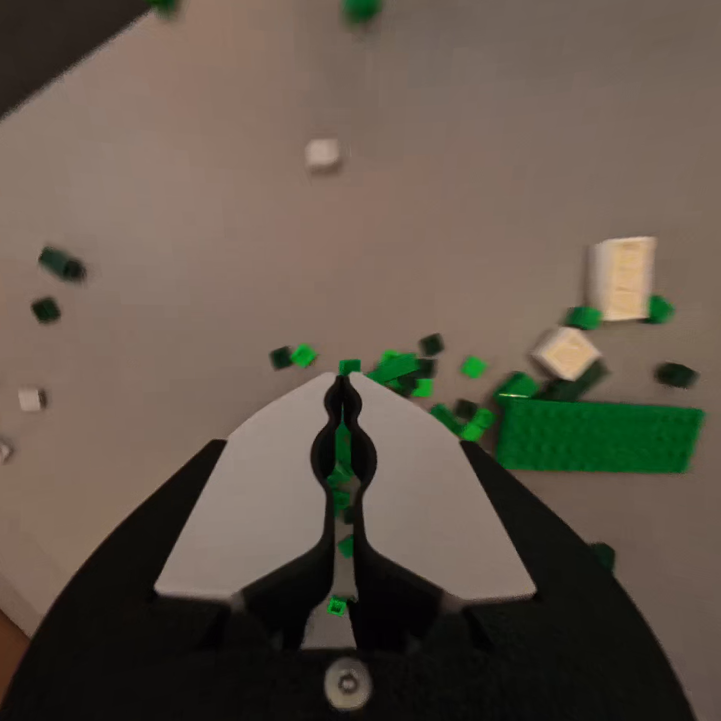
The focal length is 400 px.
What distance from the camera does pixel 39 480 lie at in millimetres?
169

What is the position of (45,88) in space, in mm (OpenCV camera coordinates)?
(-118, -99, 157)

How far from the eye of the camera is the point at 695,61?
18.0cm

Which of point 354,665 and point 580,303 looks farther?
point 580,303

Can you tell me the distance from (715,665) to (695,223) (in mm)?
232

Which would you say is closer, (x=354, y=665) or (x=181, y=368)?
(x=354, y=665)

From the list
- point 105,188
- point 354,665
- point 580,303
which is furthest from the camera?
point 580,303

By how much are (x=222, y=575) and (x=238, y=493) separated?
0.061 feet

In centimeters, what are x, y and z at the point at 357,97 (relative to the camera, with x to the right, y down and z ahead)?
(-0.2, -9.9, 16.9)

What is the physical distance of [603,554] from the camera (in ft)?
0.627

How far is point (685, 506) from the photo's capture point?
200 millimetres

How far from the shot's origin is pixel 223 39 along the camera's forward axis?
0.162 meters

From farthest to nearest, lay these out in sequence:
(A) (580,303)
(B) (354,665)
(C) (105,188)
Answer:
(A) (580,303)
(C) (105,188)
(B) (354,665)

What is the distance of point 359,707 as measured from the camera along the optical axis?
44mm

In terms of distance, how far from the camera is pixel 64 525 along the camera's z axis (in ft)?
0.562

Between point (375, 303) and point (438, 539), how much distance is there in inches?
4.75

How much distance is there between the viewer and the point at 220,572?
0.203 feet

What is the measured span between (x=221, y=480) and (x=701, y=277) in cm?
21.7

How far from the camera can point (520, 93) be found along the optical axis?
0.174m

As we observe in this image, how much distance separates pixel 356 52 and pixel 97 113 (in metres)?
0.101

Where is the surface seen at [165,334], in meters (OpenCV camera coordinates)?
(-0.084, -0.009, 0.169)
